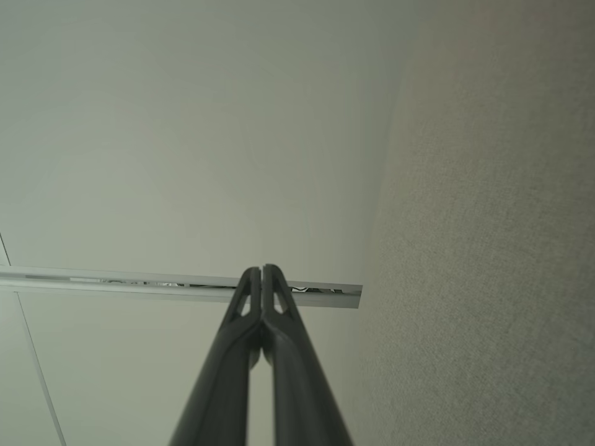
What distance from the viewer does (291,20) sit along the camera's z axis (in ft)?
2.149

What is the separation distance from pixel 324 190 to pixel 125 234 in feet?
1.680

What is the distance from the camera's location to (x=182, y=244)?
75.5 centimetres

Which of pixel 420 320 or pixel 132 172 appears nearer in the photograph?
pixel 420 320

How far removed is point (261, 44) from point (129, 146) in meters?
0.371

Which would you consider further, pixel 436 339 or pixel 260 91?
pixel 260 91

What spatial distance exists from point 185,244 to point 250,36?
0.492 meters

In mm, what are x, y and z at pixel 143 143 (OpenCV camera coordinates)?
(-358, -186, 685)

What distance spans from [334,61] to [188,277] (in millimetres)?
614

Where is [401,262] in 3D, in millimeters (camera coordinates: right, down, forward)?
(107, 42, 331)

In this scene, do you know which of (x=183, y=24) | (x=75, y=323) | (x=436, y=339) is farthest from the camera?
(x=75, y=323)

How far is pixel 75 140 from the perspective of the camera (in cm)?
66.7

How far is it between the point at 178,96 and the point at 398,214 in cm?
55.9

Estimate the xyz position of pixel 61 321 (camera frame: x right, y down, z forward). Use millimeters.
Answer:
(-671, 280, 769)

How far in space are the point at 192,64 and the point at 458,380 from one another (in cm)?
71.5

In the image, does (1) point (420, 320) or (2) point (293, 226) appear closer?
(1) point (420, 320)

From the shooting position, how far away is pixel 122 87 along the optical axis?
2.139ft

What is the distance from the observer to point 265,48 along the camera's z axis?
66.3 centimetres

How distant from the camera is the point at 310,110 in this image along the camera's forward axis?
0.703m

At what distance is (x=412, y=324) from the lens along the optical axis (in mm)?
286

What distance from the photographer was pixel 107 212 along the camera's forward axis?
71.4cm

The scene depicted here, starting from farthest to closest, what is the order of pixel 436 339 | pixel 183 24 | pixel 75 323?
pixel 75 323 > pixel 183 24 > pixel 436 339

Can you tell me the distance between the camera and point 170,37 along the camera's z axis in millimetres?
638
